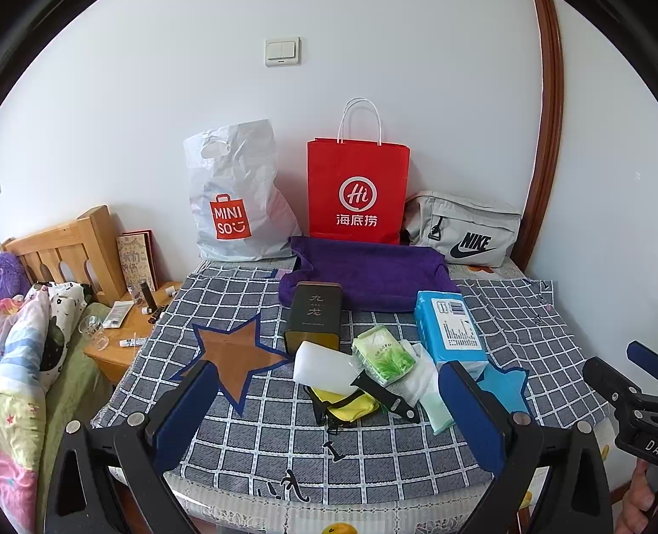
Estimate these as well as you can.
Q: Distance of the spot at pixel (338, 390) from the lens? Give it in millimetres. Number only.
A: 303
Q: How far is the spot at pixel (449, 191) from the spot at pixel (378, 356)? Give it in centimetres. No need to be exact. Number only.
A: 59
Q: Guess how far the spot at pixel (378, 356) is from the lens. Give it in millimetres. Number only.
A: 318
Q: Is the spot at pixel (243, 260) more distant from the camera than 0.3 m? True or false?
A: true
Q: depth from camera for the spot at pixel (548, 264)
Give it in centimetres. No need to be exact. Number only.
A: 63
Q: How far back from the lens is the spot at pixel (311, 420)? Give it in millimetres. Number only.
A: 296
